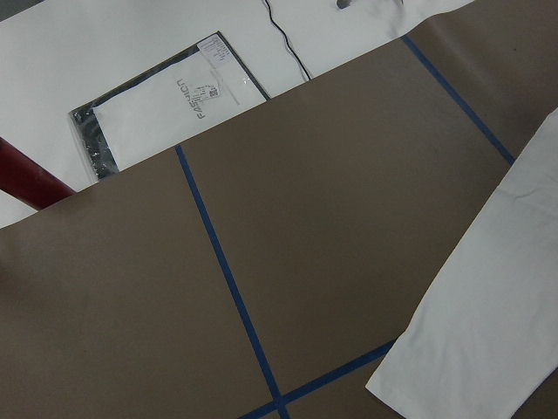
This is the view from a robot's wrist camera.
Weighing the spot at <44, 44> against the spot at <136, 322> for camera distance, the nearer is the spot at <136, 322>.
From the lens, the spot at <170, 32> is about 89.1 cm away.
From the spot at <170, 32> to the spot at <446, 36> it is 57.6 cm.
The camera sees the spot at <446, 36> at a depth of 63.3 cm.
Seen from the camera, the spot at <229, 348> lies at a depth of 49.5 cm.
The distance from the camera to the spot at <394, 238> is 51.7 cm.
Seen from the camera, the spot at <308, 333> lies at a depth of 48.7 cm.
